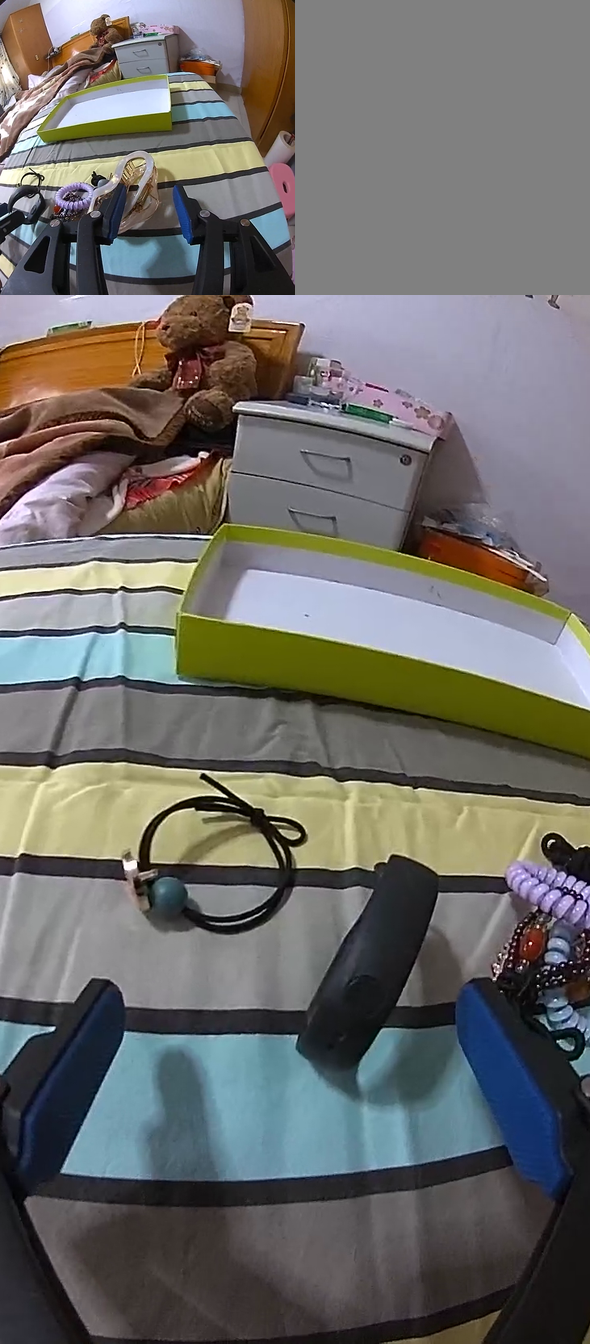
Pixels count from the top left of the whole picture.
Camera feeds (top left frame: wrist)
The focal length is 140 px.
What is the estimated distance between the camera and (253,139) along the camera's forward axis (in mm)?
663

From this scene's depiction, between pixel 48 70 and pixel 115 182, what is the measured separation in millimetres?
2391

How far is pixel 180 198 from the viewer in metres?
0.092

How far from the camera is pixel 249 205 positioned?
0.361 feet

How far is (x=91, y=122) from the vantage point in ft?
0.647

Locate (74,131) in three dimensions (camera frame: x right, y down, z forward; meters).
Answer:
(-0.125, -0.027, 0.215)

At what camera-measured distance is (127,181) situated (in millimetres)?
143

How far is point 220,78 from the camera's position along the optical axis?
1114 millimetres

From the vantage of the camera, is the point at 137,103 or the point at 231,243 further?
the point at 137,103

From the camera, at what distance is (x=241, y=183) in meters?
0.129

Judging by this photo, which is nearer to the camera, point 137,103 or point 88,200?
point 88,200

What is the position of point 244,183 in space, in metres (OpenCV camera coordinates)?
(0.111, 0.040, 0.127)

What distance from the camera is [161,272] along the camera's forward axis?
3.48 inches

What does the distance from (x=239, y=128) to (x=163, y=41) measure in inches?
32.78

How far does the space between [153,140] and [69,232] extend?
158 mm

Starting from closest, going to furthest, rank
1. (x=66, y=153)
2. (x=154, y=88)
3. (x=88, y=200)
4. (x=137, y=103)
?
(x=88, y=200), (x=66, y=153), (x=137, y=103), (x=154, y=88)

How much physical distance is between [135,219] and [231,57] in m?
1.428

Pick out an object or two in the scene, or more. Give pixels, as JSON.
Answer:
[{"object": "pale wall", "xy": [206, 24]}, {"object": "hair clip", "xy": [135, 188]}, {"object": "wooden wardrobe", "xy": [267, 67]}]
